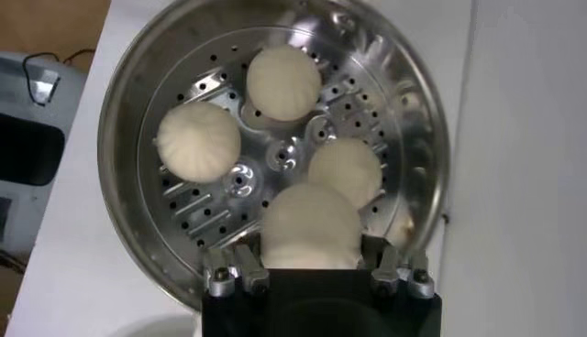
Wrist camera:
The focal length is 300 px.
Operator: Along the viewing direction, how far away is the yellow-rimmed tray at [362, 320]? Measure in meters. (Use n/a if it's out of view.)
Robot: n/a
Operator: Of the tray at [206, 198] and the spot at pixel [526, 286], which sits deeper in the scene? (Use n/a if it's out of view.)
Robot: spot at pixel [526, 286]
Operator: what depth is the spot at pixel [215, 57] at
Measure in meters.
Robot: 0.315
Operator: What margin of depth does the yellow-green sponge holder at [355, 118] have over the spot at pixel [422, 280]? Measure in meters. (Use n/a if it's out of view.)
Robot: n/a
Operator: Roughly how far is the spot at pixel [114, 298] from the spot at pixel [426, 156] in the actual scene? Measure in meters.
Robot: 0.433
